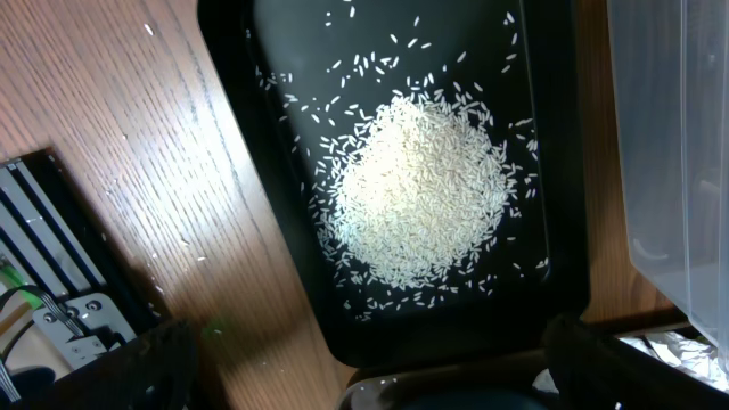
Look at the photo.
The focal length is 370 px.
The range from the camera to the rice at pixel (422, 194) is 10 inches.
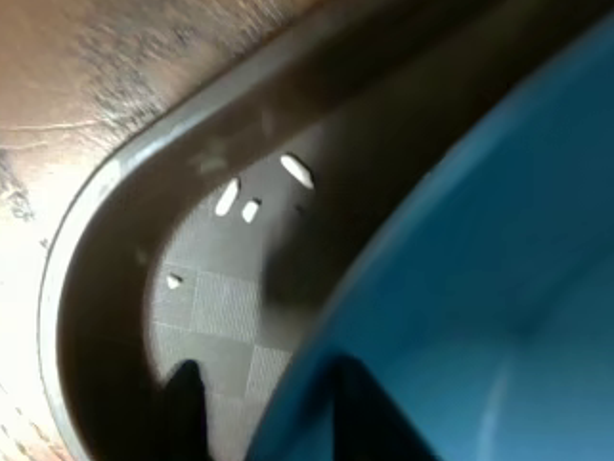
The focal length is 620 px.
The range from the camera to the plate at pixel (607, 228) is 4 inches.
